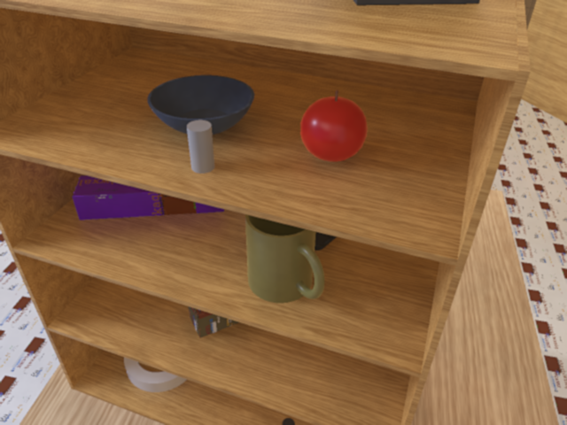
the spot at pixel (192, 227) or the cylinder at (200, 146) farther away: The spot at pixel (192, 227)
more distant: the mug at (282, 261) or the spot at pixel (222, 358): The spot at pixel (222, 358)
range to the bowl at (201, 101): 21.9 inches
